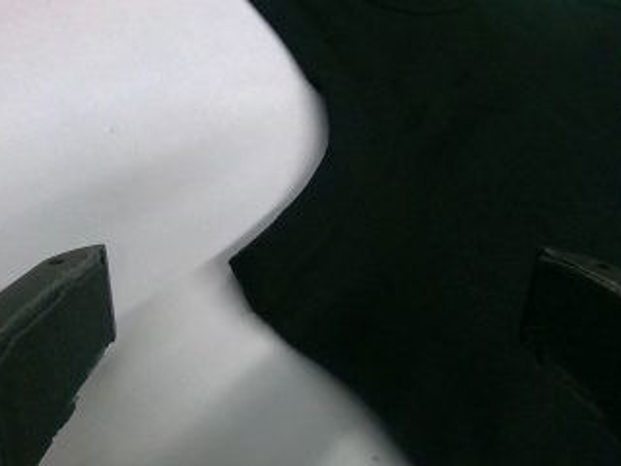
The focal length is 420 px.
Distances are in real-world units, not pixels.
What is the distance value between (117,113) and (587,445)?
16.3 cm

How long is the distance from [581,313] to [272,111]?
11.5 centimetres

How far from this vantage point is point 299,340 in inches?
4.54

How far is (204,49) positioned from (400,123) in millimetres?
82

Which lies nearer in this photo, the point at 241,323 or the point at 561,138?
the point at 241,323

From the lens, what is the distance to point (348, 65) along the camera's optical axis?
0.177 m

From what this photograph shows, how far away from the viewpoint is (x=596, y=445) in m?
0.110

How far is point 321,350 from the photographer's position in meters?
0.116

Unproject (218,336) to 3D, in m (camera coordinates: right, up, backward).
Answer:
(-0.025, -0.028, -0.110)

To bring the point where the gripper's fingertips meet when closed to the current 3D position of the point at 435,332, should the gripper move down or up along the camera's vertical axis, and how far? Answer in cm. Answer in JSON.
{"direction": "down", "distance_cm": 2.2}

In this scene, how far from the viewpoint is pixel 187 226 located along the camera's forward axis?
122mm

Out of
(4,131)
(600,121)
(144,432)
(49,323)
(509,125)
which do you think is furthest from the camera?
(600,121)

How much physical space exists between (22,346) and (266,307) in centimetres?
6.6

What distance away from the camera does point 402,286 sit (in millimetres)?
133

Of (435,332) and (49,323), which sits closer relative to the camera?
(49,323)

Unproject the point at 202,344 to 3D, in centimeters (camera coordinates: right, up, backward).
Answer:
(-2.8, -2.9, -10.8)

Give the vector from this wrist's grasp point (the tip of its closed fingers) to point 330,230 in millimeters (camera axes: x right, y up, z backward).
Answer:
(5, 8, -20)

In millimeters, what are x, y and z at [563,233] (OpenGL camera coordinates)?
(97, 0, -169)

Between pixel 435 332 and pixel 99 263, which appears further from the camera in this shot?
pixel 435 332

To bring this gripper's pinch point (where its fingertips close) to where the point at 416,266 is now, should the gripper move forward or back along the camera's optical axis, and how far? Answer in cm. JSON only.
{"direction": "forward", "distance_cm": 2.5}

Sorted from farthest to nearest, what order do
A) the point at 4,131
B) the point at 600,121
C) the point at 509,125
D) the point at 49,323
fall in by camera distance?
the point at 600,121 → the point at 509,125 → the point at 4,131 → the point at 49,323

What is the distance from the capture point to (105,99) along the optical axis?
0.440 ft

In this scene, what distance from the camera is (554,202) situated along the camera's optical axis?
0.177 metres

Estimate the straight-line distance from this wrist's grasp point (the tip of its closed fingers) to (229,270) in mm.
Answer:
25

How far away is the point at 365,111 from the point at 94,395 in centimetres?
13.2

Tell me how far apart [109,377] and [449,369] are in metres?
0.092

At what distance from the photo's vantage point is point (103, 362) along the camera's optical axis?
0.098 m
